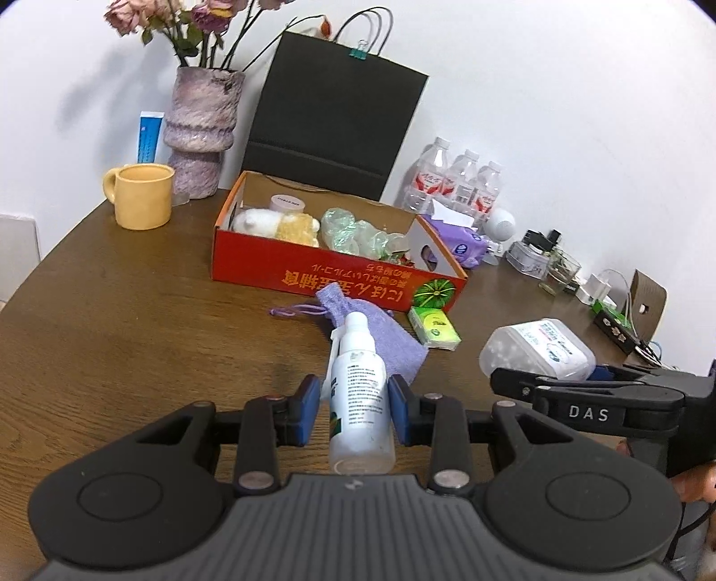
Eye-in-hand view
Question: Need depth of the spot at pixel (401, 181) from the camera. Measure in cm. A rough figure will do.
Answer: 69 centimeters

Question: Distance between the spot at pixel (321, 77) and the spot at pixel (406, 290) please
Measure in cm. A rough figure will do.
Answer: 36 centimeters

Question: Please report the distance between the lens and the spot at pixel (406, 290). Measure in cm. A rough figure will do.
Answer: 42 centimeters

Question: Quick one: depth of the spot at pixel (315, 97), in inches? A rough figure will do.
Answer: 18 inches

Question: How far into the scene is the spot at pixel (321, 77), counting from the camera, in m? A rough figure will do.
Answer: 0.44 meters

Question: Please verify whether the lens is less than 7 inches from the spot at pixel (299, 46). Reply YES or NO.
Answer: NO

